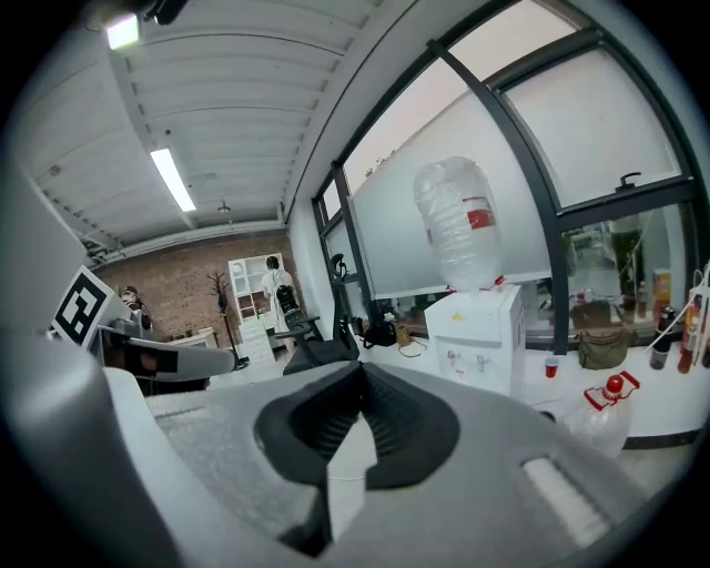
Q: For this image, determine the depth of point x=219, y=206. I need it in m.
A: 2.31m
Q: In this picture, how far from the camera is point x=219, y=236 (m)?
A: 2.67m
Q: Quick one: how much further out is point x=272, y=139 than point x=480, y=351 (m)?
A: 1.09m
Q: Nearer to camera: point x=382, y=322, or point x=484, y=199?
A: Point x=484, y=199
